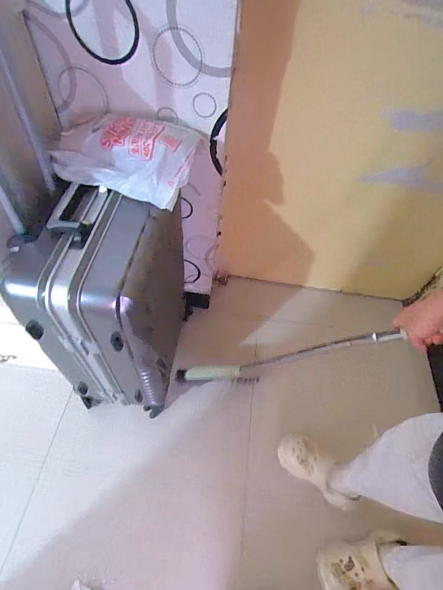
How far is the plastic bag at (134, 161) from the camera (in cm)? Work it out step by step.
Edge pixels: (60, 135), (189, 172)
Physical span: about 28.0 cm
Span in the image = sqrt((189 - 60)^2 + (172 - 135)^2) = 134 px
Focal length: about 330 px
Distance from the camera = focal length * physical span / span in the image = 330 * 28.0 / 134 = 69.0 cm
